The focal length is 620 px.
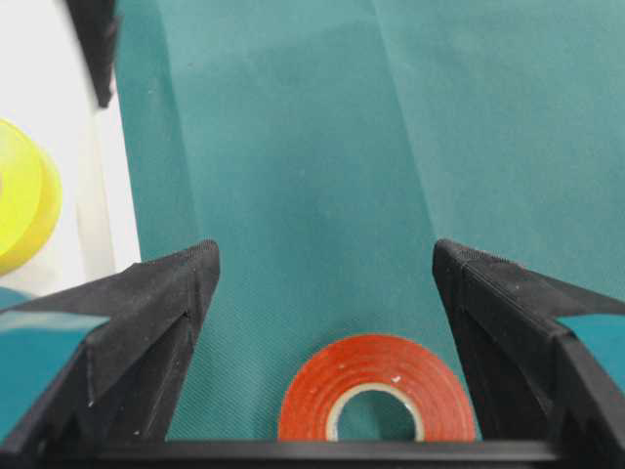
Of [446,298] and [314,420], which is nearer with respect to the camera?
[446,298]

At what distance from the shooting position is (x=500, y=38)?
28.8 centimetres

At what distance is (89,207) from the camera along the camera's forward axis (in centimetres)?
28.8

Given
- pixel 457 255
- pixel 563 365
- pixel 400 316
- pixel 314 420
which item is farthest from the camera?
pixel 400 316

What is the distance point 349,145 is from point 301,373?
0.347ft

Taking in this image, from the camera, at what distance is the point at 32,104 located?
0.31 metres

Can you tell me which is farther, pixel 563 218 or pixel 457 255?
pixel 563 218

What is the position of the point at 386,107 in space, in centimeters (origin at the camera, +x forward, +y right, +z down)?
(28.6, 3.9, -5.6)

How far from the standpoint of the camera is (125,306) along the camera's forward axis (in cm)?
11.2

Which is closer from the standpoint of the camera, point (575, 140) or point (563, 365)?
point (563, 365)

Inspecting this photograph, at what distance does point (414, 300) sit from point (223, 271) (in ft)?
0.28

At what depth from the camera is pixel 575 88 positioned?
27.8cm

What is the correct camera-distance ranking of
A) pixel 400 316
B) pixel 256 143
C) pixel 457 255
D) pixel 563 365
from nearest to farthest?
pixel 563 365, pixel 457 255, pixel 400 316, pixel 256 143

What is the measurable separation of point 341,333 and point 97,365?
17.2cm

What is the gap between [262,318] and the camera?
26.8 cm

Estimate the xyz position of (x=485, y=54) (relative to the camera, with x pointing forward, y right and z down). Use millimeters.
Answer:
(287, 85, -82)

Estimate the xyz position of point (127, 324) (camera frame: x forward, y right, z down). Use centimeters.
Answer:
(11.0, -3.1, 1.7)

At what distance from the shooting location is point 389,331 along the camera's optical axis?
0.26m

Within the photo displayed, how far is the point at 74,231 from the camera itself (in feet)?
0.94

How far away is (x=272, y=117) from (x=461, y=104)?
8.7 cm

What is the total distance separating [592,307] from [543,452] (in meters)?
0.03

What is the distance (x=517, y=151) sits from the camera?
0.899ft

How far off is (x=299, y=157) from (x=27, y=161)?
12.1 cm
